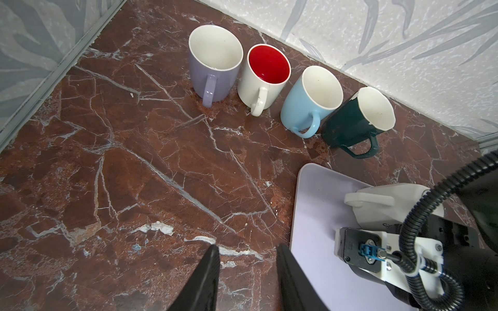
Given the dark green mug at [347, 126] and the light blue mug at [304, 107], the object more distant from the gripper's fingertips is the dark green mug.
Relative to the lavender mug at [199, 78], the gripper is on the right.
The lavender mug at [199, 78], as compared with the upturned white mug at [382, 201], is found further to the left in the image.
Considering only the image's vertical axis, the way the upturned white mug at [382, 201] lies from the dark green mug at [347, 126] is down.
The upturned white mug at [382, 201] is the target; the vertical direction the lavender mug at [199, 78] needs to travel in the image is down.
